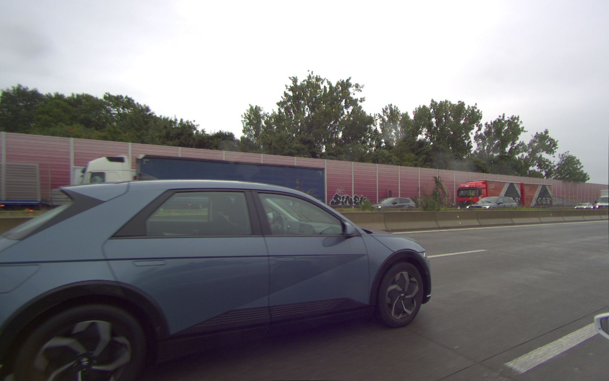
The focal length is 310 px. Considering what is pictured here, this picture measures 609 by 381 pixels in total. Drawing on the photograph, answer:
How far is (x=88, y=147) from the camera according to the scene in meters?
25.3

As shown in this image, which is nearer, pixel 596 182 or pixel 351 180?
pixel 351 180

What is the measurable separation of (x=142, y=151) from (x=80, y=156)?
4.49 m

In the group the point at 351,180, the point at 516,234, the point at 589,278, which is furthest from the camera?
the point at 351,180

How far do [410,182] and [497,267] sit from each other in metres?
39.1

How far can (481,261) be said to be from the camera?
7.08 meters

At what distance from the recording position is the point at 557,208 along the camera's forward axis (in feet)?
75.2

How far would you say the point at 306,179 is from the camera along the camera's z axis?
985 inches

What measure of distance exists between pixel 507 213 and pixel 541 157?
243ft

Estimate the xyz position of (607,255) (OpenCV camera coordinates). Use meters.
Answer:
(7.93, 1.59, 8.24)

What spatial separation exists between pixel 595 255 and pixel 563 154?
81.1 metres

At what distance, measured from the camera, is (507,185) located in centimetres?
4019

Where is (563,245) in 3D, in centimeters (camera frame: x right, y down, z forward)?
(789, 155, 961)

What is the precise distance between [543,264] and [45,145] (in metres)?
30.9

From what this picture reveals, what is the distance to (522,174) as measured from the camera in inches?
2337

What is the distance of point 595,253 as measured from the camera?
8.32 metres

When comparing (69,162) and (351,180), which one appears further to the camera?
(351,180)

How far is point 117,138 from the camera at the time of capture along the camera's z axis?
28.2m

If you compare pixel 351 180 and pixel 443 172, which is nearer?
pixel 351 180

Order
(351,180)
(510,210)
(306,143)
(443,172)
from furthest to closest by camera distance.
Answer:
(443,172)
(306,143)
(351,180)
(510,210)

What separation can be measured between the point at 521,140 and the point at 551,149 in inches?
271

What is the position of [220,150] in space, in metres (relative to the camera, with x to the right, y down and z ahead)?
(-8.45, -3.94, 30.60)

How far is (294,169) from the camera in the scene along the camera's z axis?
2449 cm
